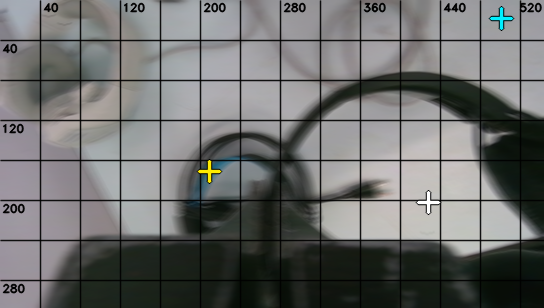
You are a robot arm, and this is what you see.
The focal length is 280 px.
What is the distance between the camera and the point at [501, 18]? From the lens, the point at [501, 18] is about 26.0 cm away.
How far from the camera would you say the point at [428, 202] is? The estimated depth of the point at [428, 202] from the camera is 31.3 cm.
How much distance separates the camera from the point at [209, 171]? The distance from the camera to the point at [209, 171] comes out to 35.0 cm.
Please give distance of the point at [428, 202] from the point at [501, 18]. The Euclidean distance from the point at [428, 202] to the point at [501, 18] measures 19.6 cm.
